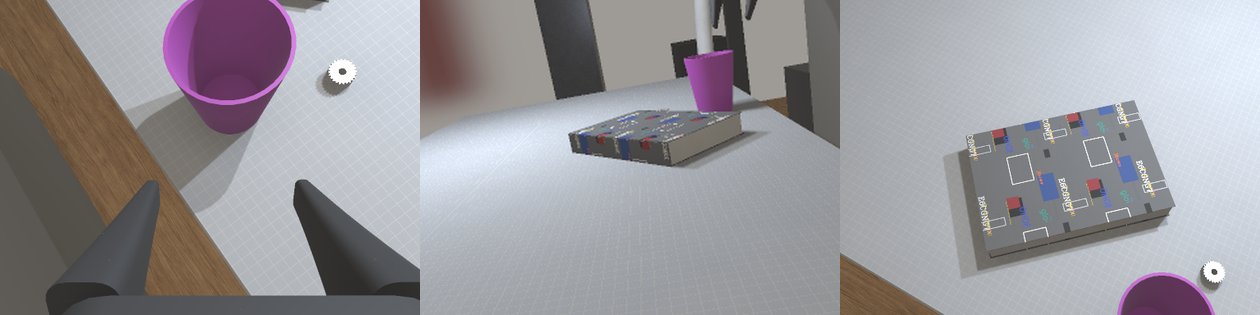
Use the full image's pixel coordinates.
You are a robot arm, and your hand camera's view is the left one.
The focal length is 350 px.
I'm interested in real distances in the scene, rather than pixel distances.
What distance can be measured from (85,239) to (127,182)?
0.306 meters

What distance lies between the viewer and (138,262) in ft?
0.372

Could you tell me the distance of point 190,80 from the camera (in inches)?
11.70

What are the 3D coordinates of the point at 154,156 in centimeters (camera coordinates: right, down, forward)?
(-5.2, 0.0, 32.9)

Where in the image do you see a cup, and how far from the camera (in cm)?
(229, 54), 31.1 cm

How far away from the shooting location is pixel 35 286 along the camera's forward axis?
0.591 m

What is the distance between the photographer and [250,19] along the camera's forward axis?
26.7 centimetres

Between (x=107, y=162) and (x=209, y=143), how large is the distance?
96.7 cm

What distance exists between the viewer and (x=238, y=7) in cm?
26.0

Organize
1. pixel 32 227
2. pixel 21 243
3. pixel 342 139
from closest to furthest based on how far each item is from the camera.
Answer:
pixel 342 139, pixel 21 243, pixel 32 227

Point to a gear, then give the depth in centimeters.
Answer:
[340,75], 32.1 centimeters

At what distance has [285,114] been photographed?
0.329 metres

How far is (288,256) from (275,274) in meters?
0.018

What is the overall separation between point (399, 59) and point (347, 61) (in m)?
0.053

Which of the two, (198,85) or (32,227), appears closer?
(198,85)

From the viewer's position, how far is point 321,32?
346 mm

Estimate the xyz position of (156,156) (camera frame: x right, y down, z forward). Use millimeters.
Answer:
(-50, 0, 328)

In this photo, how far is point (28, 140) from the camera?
3.359 feet

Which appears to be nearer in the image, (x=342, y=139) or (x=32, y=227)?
(x=342, y=139)
